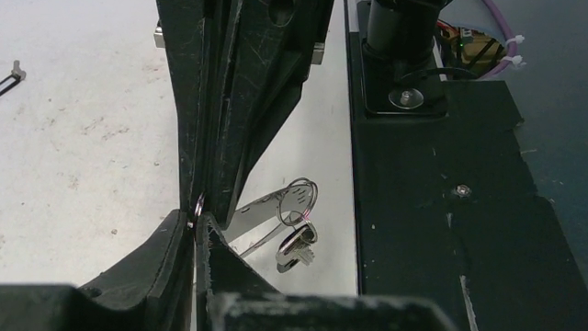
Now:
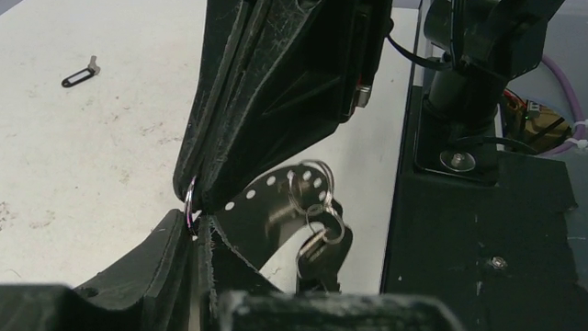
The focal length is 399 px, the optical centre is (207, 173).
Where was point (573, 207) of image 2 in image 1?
[520, 122]
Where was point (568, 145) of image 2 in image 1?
[504, 64]
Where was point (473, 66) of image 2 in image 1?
[405, 0]
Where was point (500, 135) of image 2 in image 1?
[441, 65]
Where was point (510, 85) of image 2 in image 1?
[441, 14]
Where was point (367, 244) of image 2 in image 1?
[334, 198]
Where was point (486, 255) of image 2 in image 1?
[450, 185]
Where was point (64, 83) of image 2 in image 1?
out of view
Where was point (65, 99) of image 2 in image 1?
out of view
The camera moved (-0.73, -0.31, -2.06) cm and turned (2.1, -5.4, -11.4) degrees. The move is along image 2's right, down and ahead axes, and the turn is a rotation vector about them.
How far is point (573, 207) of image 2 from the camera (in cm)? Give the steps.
Same point in image 1: (520, 122)
Lens distortion: too large to triangulate
Depth ~ 33.1 cm
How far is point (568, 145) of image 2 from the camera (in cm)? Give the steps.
Same point in image 1: (504, 64)
Lens distortion: too large to triangulate
Depth ~ 37.4 cm
